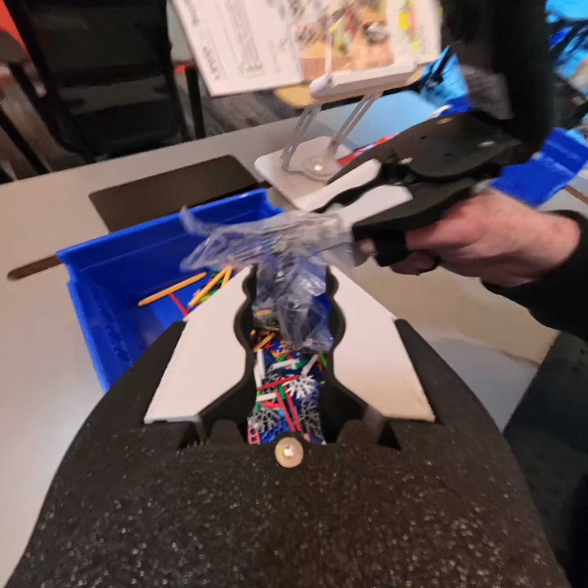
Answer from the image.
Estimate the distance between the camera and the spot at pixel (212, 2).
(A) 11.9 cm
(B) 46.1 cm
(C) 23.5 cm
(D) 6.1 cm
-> (C)
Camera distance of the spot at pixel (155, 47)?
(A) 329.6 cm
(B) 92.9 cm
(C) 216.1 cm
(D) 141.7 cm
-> (B)
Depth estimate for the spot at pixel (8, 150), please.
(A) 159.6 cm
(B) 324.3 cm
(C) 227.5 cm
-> (A)
